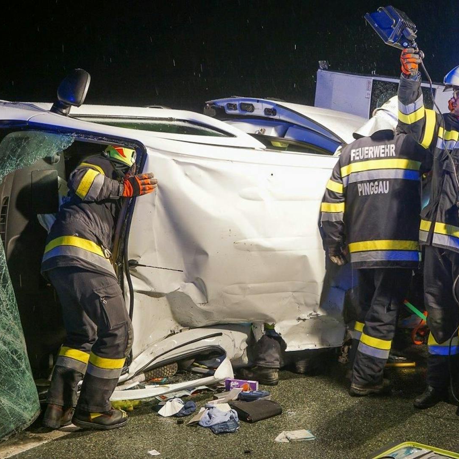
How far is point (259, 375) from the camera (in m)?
4.08
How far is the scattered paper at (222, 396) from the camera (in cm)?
384.0
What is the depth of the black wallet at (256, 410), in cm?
362.9
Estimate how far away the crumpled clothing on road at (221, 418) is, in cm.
345.9
